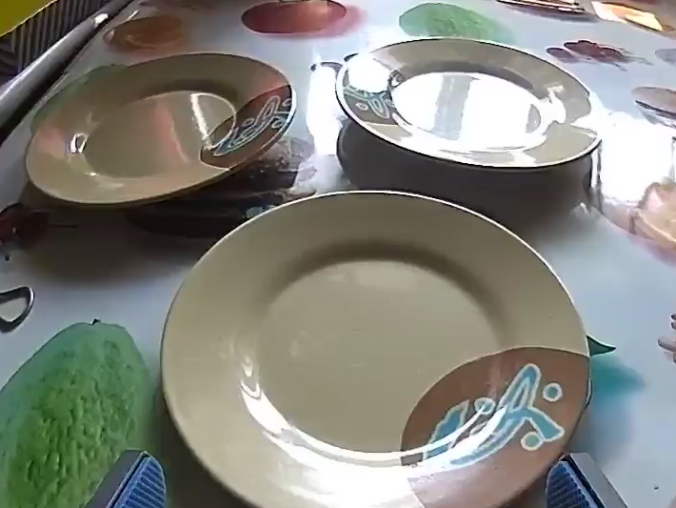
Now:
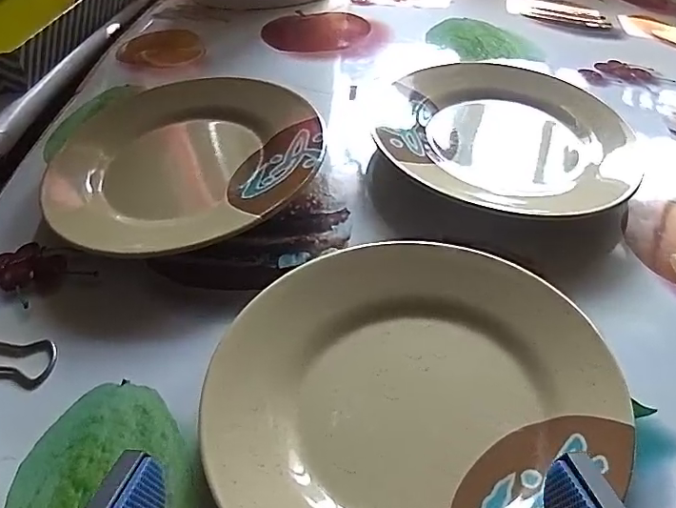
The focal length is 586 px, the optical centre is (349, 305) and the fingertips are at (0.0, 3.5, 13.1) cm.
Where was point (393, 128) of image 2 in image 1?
[358, 92]
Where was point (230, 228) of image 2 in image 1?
[200, 179]
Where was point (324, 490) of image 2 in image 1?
[281, 414]
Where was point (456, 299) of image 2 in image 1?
[415, 243]
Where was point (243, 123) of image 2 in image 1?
[219, 93]
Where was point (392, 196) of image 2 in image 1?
[358, 155]
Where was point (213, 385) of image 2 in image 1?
[177, 316]
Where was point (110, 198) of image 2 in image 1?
[91, 159]
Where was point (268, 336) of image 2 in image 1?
[231, 276]
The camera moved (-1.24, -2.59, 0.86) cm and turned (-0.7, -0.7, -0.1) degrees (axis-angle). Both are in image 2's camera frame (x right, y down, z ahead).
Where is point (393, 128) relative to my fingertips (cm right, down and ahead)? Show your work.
Same point in image 1: (358, 92)
Lens distortion: too large to triangulate
Depth: about 28.8 cm
Right of the camera: about 2.3 cm
Down from the camera: about -9.0 cm
Offset = (right, down, depth) - fingertips = (2.3, -9.0, 28.8) - (0.0, 3.5, 13.1) = (2.3, -12.5, 15.7) cm
Between the fingers? no
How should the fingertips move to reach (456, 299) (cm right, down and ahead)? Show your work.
Same point in image 1: (415, 243)
Lens distortion: small
Corrected for the turn = (415, 243) rotated by (0.7, 0.7, 0.1) degrees = (422, 236)
Parallax in y = 236 - 299 = -63 px
Pixels from centre = 236 - 305 = -69 px
Depth = (focal length * move down - pixels from centre * move ahead) / parallax = (586 * (-2.59) - (-69) * 0.86) / (-63) = (-1517.74 - (-59.34)) / (-63) = -1458.4 / (-63) = 23.1 cm
Right of the camera = (x - centre x) * depth / focal length = (456 - 349) * 23.1 / 586 = 4.2 cm
Down from the camera = (y - centre y) * depth / focal length = (299 - 305) * 23.1 / 586 = -0.2 cm
Offset = (right, down, depth) - fingertips = (4.2, -0.2, 23.1) - (0.0, 3.5, 13.1) = (4.2, -3.7, 10.0) cm
Between the fingers? no
